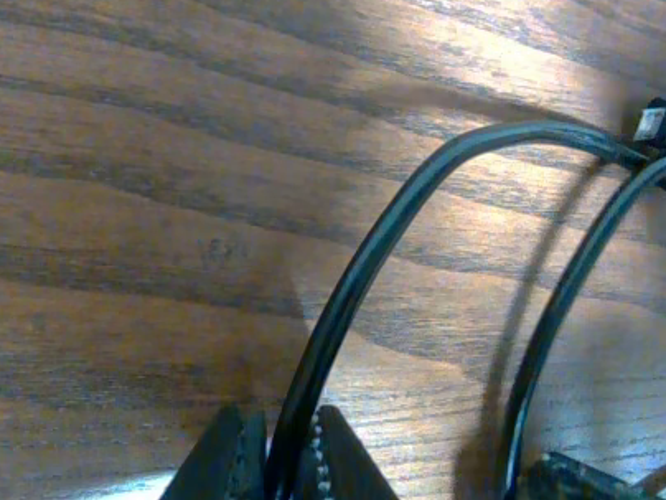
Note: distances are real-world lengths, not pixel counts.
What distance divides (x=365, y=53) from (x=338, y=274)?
4.0 centimetres

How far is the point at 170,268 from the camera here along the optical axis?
88mm

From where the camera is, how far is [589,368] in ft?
0.433

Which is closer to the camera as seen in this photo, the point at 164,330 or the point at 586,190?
the point at 164,330

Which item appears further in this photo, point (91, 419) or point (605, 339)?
point (605, 339)

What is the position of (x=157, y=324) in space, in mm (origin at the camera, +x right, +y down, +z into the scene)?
(-30, 13, 88)

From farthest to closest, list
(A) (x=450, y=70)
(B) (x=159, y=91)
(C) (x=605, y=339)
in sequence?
(C) (x=605, y=339)
(A) (x=450, y=70)
(B) (x=159, y=91)

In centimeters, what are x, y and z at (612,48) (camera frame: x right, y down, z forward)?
(6.0, -4.3, 12.0)

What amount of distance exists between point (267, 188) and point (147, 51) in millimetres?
29

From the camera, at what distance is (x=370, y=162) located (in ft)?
0.328

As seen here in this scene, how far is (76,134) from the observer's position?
7.9 centimetres

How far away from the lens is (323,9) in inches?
3.63

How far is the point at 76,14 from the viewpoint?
0.076 m

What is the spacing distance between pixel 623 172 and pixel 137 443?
0.117 metres

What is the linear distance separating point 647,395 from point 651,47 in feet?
0.274

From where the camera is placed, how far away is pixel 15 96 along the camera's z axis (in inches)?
2.93

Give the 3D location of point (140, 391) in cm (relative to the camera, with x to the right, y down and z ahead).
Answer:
(-3.3, 2.4, 8.9)

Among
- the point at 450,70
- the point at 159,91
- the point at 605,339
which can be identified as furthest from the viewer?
the point at 605,339

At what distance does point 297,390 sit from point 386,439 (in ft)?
0.099

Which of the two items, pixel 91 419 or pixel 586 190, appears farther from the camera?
pixel 586 190

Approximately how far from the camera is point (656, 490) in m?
0.149

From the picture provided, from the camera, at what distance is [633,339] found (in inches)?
5.38
